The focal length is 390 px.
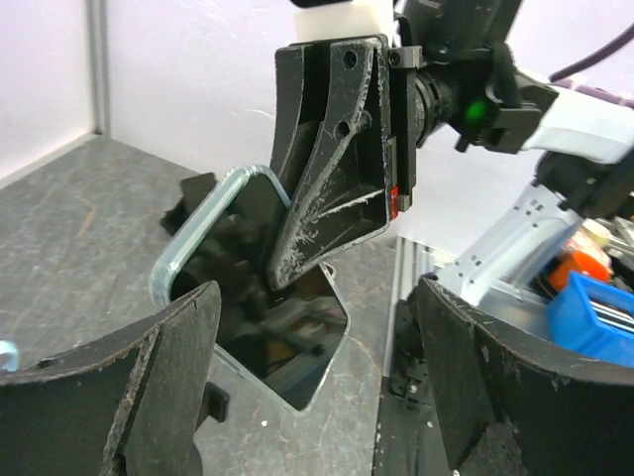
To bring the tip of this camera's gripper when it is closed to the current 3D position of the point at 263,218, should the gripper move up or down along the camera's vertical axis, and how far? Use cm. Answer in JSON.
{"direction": "up", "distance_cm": 2.8}

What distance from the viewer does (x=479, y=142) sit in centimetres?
28.7

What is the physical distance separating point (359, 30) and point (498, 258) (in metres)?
0.404

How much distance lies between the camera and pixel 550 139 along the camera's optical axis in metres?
0.354

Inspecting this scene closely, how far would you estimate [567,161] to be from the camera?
46.0 cm

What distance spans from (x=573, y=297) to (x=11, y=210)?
40.45 inches

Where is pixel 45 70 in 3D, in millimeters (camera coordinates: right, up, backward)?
(-499, 302, -690)

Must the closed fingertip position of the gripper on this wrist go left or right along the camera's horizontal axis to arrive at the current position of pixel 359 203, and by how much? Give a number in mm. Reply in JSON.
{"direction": "right", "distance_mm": 22}

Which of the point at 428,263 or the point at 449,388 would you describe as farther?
the point at 428,263

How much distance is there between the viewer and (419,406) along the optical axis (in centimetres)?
58.1

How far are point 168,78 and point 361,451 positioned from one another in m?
0.767

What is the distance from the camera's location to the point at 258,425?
0.493m

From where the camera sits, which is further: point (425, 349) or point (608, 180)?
point (608, 180)

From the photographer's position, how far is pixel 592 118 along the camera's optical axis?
14.17 inches

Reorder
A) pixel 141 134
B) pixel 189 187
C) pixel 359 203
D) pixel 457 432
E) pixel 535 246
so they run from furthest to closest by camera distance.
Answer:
pixel 141 134
pixel 189 187
pixel 535 246
pixel 359 203
pixel 457 432

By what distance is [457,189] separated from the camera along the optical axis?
815mm

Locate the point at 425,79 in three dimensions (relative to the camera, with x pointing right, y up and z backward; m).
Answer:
(0.066, 0.102, -0.247)

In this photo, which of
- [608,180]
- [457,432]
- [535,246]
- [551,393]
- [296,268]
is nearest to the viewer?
[551,393]

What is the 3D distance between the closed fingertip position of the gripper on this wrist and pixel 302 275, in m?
0.063

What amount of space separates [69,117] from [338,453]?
812 mm

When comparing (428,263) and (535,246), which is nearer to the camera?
(535,246)

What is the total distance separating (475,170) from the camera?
2.566 ft

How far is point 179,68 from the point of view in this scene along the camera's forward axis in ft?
2.546

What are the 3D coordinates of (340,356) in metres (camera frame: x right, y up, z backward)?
(0.027, -0.184, -0.611)

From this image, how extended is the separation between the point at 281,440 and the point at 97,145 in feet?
2.311

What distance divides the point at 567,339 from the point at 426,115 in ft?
2.335

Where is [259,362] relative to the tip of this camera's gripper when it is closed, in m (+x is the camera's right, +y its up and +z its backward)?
(-0.030, -0.043, -0.046)
